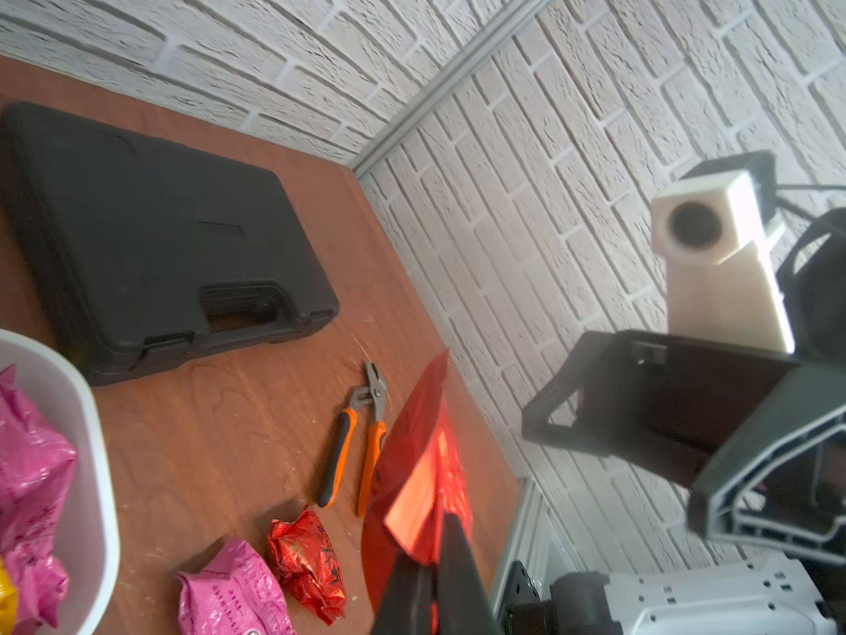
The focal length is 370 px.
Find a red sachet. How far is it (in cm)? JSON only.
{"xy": [305, 562], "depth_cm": 28.6}
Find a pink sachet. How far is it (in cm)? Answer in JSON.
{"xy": [231, 601], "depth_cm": 24.2}
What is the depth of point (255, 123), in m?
0.568
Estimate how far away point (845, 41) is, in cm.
50.3
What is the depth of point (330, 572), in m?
0.306
